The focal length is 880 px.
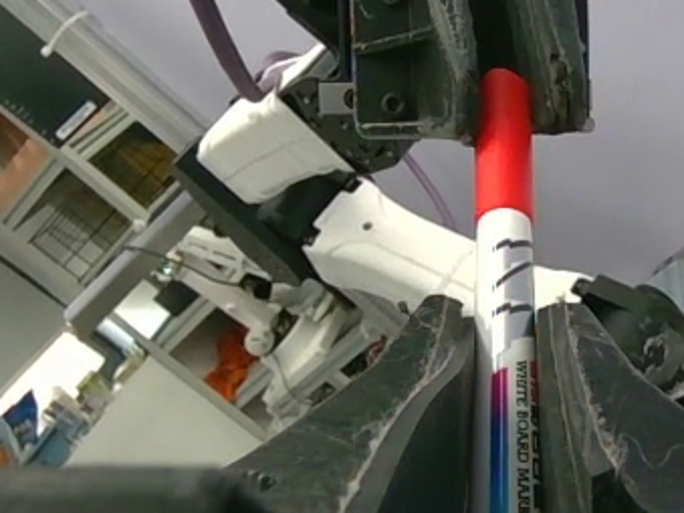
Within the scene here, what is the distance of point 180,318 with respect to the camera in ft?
9.45

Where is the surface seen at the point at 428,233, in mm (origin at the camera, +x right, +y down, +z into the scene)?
(56, -15, 555)

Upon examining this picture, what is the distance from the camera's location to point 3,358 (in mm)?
2810

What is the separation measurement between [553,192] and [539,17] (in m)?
0.64

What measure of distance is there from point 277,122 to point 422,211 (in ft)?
1.21

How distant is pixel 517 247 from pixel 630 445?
0.233 feet

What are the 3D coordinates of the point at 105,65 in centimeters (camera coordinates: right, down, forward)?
(-19.5, -16.3, 79.0)

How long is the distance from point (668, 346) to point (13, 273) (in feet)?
8.84

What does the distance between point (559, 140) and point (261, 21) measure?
277 millimetres

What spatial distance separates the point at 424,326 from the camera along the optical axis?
0.402 ft

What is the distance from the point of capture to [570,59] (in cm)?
16.9

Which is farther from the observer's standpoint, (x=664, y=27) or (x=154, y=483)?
(x=664, y=27)

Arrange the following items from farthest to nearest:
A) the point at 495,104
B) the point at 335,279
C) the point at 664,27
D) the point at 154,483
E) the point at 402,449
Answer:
1. the point at 664,27
2. the point at 335,279
3. the point at 495,104
4. the point at 402,449
5. the point at 154,483

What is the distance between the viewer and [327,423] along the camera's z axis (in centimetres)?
9.1

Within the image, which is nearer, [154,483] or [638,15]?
[154,483]

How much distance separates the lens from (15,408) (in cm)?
273.7

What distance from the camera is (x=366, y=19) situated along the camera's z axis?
0.24 m

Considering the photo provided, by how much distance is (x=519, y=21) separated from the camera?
0.19 metres

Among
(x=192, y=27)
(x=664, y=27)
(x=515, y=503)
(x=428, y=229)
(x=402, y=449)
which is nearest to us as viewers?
(x=402, y=449)

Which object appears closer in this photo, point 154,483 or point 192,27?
point 154,483

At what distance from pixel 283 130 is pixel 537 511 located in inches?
15.80

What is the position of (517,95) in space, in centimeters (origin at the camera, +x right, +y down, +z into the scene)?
(3.6, -3.3, 17.4)

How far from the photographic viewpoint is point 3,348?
2.83 m
